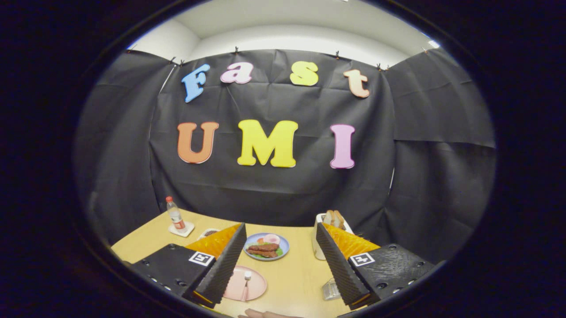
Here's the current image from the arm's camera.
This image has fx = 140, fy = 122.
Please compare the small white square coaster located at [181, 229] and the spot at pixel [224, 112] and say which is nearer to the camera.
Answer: Depth-wise, of the small white square coaster located at [181, 229] and the spot at pixel [224, 112], the nearer is the small white square coaster located at [181, 229].
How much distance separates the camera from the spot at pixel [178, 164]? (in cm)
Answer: The range from the camera to the spot at pixel [178, 164] is 78.2 cm.
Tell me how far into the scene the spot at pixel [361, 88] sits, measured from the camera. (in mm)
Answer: In this image, the depth of the spot at pixel [361, 88] is roughly 804 mm.
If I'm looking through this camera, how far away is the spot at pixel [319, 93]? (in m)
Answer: The spot at pixel [319, 93] has a depth from the camera of 0.826 m.
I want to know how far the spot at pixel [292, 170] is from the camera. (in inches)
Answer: From the lens, the spot at pixel [292, 170] is about 33.0 in away.
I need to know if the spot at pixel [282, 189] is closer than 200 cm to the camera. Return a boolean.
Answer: true
